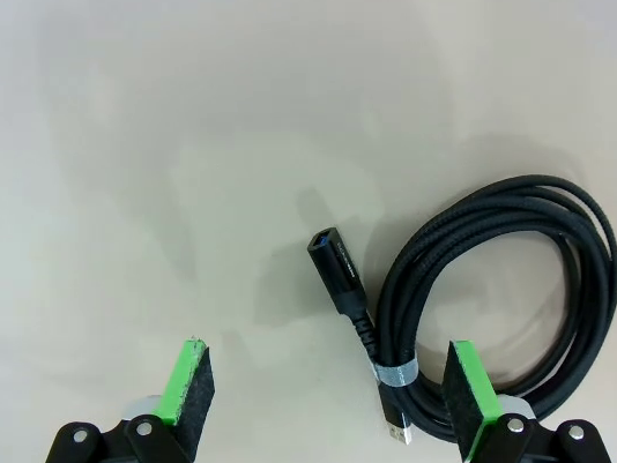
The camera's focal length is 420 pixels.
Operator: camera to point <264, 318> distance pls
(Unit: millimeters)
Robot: 173
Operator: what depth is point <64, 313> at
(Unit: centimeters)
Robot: 17.0
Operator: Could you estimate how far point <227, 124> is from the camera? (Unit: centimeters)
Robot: 15.0
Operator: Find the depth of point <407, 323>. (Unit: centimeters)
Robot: 15.6
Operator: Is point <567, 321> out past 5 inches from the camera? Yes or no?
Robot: Yes
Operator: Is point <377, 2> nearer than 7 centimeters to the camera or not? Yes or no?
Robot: No
